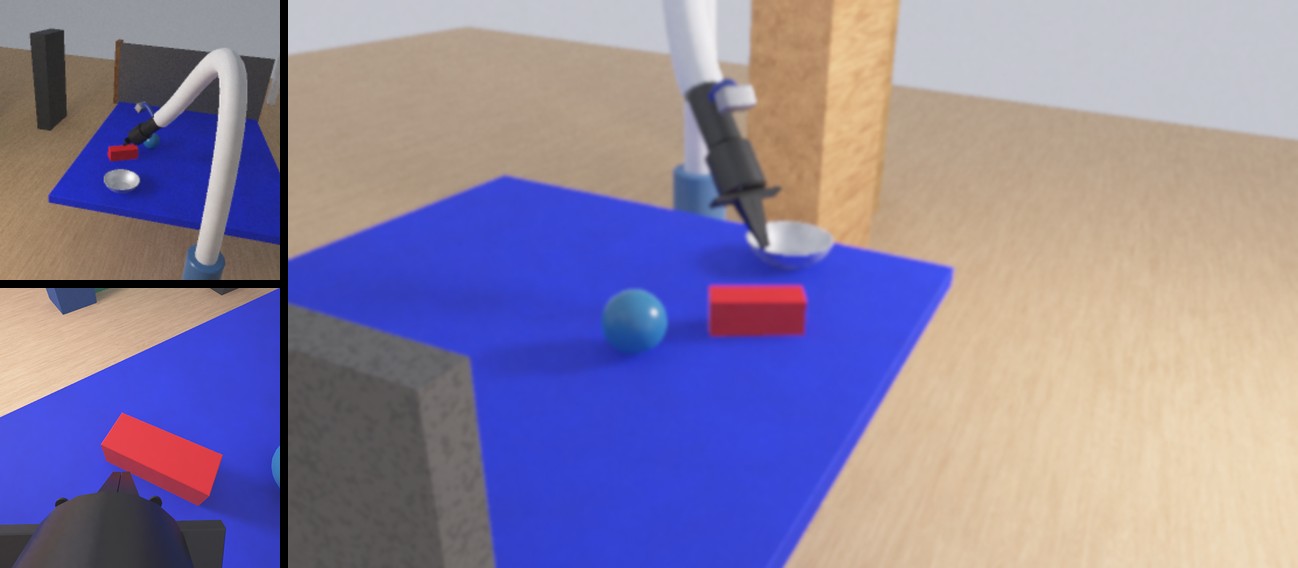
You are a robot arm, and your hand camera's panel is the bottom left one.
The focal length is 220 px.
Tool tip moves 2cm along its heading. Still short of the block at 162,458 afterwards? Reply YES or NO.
YES

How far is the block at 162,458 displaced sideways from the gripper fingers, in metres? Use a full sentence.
Centering the tool tip on the block at 162,458 calls for a sideways translation of 0.034m to the right.

